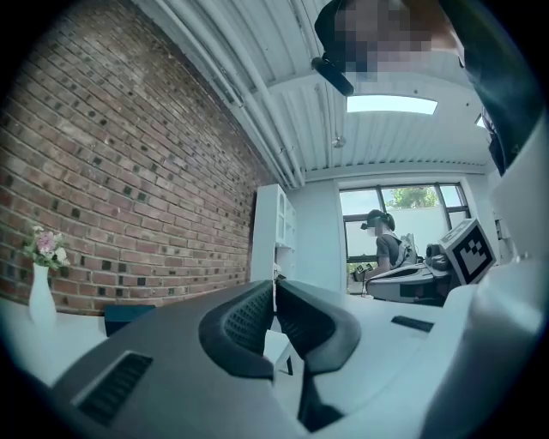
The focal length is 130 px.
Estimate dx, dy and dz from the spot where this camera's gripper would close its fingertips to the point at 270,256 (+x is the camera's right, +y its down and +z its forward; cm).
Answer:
(-4.2, 34.7, 116.0)

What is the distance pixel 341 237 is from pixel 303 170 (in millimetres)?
1609

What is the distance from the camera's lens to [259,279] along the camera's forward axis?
124.5cm

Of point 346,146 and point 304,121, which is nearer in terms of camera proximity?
point 304,121

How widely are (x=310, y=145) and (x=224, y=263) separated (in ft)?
7.528

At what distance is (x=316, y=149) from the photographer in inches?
87.38

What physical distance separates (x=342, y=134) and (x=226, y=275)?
8.404ft

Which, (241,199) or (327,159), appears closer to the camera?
(241,199)

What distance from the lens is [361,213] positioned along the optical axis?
2.499m

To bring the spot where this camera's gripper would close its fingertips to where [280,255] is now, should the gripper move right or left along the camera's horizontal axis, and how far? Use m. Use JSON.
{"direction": "right", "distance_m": 0.085}

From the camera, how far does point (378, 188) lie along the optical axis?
247.1cm

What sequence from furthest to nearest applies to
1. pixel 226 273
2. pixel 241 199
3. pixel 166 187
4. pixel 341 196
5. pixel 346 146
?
1. pixel 341 196
2. pixel 346 146
3. pixel 241 199
4. pixel 226 273
5. pixel 166 187

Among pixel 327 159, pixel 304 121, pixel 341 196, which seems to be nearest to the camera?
pixel 304 121

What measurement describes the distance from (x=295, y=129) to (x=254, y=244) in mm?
1829

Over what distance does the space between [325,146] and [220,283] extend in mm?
2589

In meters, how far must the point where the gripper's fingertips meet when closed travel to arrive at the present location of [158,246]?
0.797

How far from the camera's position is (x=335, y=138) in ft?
5.013

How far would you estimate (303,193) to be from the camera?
9.076 feet

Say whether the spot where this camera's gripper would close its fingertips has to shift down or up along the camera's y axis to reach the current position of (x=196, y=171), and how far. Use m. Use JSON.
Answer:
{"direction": "up", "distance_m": 0.386}

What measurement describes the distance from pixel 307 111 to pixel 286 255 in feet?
7.163

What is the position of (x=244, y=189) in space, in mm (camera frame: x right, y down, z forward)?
(-340, -308, 1431)

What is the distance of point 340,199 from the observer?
250.4 cm

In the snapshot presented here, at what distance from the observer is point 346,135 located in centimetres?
180.9

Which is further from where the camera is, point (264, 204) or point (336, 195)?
point (336, 195)

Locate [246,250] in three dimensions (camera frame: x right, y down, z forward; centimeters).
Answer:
(-30.3, 37.3, 139.0)

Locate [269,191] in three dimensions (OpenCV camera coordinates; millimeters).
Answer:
(-51, -303, 1521)

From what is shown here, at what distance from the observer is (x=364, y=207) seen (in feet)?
8.221
